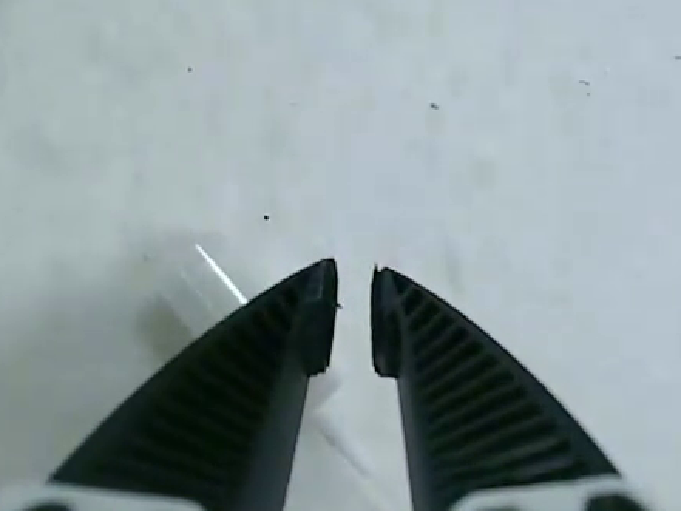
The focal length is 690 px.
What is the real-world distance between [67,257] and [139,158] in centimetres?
2.6

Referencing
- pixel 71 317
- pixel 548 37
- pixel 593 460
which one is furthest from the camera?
pixel 548 37

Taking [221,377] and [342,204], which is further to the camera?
[342,204]

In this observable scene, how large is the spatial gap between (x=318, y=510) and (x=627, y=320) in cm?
8.9

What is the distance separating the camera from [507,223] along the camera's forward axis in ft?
0.568

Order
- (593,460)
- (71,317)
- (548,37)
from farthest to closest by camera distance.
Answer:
(548,37)
(71,317)
(593,460)

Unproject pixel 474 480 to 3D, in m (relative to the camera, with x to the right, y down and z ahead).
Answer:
(0.016, 0.027, 0.086)

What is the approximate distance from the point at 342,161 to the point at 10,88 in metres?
0.075

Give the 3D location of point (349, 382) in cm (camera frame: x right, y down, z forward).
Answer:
(0.2, 2.8, 15.8)

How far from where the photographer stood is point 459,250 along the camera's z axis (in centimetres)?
16.9

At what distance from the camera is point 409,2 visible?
182 millimetres

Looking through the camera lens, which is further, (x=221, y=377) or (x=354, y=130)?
(x=354, y=130)

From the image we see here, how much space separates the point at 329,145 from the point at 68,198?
0.059 metres

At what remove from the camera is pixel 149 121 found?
16.1 centimetres

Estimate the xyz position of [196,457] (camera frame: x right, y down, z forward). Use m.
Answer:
(-0.018, 0.025, 0.091)

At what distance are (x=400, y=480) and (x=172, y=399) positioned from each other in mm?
73

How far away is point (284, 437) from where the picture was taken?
0.357 feet

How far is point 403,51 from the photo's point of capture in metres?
0.178

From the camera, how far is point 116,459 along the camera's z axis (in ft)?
0.293

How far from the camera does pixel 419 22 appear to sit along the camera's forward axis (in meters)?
0.181

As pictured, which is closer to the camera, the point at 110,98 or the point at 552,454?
the point at 552,454

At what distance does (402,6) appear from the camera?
0.593 feet
